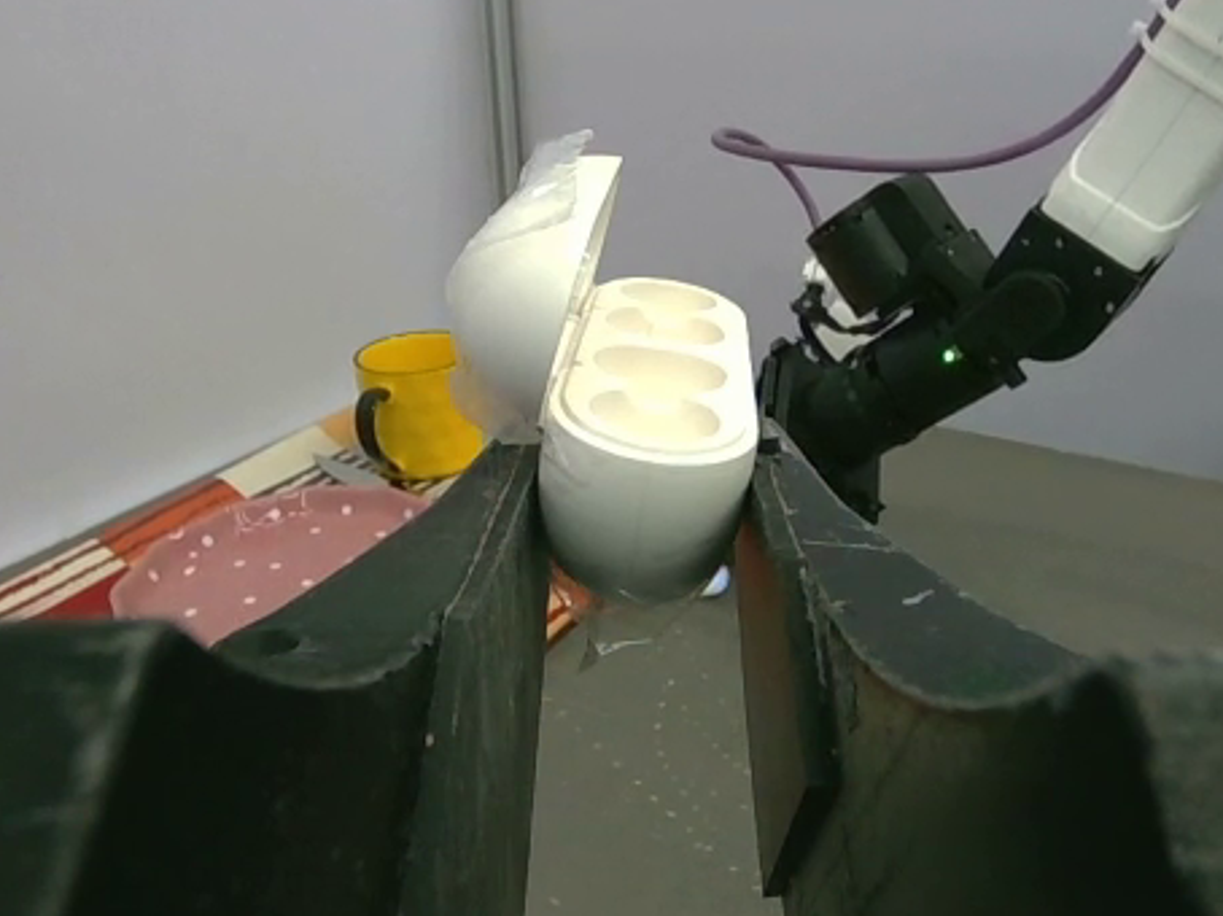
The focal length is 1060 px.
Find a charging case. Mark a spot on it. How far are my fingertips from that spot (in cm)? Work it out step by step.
Where the fingertips would meet: pixel (642, 444), depth ≈ 14.9 cm
Charging case: pixel (631, 373), depth ≈ 12.6 cm
Ahead = object depth − fingertip depth = 12.6 − 14.9 = -2.3 cm
Right of the fingertips ≈ -0.1 cm
Down from the fingertips ≈ -1.1 cm
Total distance = √(ahead² + right² + down²) = √((-2.3)² + (-0.1)² + (-1.1)²) = 2.6 cm
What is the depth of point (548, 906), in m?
0.408
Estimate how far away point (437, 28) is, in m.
0.968
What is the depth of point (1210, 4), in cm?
40.8
